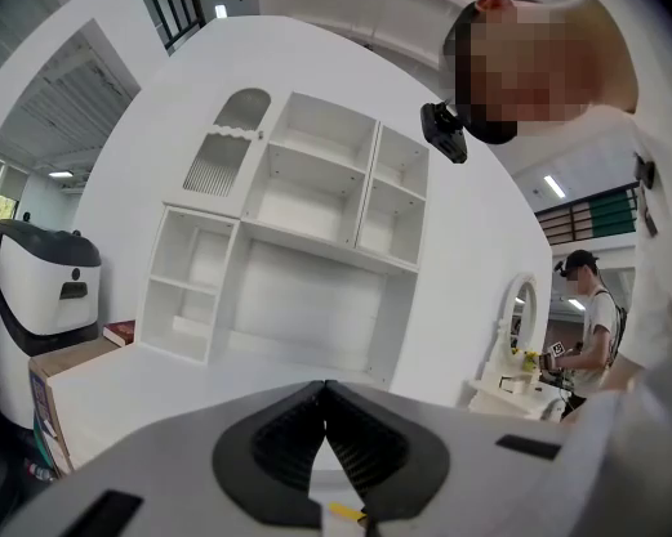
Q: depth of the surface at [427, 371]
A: 0.991 metres
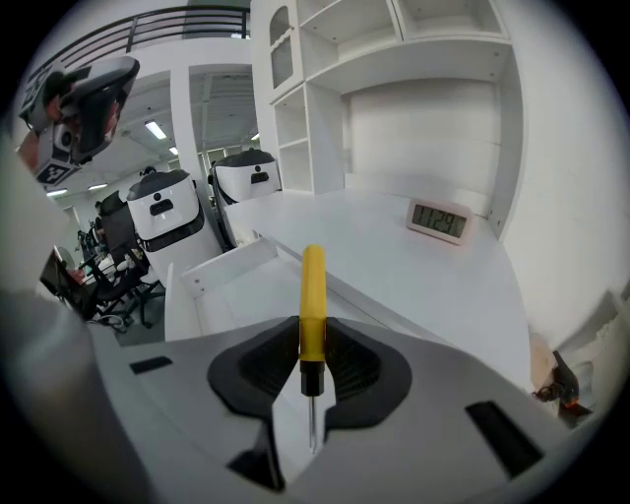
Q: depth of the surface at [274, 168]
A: 1.223 metres
